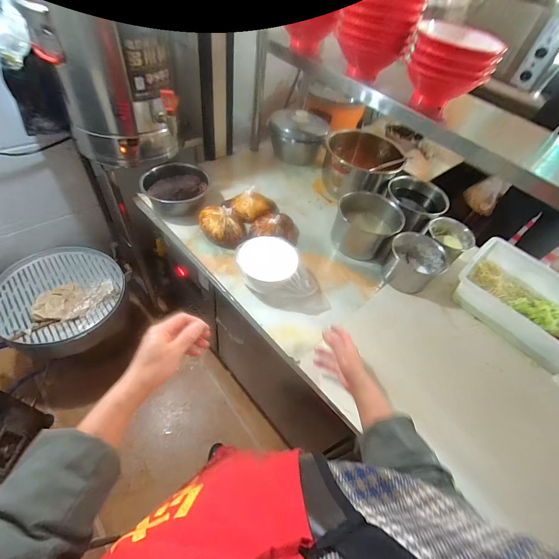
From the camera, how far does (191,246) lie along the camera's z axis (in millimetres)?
883

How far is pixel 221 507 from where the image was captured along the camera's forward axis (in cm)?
25.2

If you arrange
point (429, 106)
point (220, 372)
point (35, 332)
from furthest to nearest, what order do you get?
1. point (220, 372)
2. point (35, 332)
3. point (429, 106)

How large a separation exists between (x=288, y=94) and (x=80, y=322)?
1.403 meters

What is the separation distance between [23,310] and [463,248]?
157.0cm

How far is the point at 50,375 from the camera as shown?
138.0cm

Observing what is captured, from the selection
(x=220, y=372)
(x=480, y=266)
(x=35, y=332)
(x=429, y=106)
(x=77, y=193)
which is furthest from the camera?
(x=220, y=372)

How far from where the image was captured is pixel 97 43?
725 millimetres

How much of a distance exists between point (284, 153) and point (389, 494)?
46.65 inches

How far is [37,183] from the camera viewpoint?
3.593 feet

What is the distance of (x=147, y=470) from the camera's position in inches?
47.78

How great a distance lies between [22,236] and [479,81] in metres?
1.570

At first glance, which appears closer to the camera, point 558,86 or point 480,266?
point 480,266

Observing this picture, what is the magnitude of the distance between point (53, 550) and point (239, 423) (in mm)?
1220

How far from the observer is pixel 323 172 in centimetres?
113.9

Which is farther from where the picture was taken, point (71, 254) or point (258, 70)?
point (71, 254)

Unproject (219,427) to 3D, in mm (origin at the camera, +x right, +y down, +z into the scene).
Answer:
(-279, 691, 1398)

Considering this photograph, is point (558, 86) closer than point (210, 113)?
No

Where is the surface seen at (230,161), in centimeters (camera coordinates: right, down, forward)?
(-21.5, -51.8, 131.2)

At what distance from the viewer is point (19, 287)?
1.179 m

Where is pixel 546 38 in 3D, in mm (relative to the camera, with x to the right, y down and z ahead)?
(1404, -1266, 1578)

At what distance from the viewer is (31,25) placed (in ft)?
2.234

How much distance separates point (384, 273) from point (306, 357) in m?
0.380
